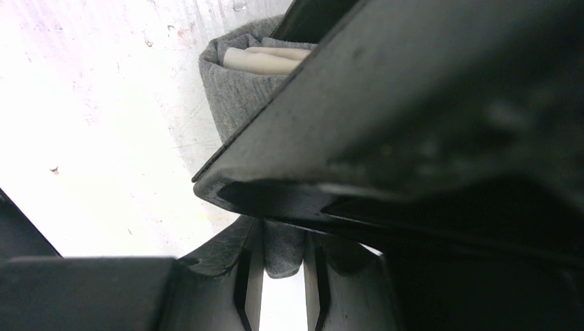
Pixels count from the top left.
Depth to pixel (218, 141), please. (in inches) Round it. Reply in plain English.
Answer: Measured from the camera, pixel (218, 141) is 5 in away.
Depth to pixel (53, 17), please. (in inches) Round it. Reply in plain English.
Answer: Measured from the camera, pixel (53, 17) is 4 in away.
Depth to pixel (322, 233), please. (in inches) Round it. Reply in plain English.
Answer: Measured from the camera, pixel (322, 233) is 4 in away.
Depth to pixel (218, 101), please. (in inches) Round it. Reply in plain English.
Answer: Measured from the camera, pixel (218, 101) is 3 in away.
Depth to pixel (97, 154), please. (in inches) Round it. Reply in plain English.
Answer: Measured from the camera, pixel (97, 154) is 6 in away.
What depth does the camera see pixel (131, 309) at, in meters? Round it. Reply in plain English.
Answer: Along the camera's viewing axis, pixel (131, 309) is 0.03 m out.
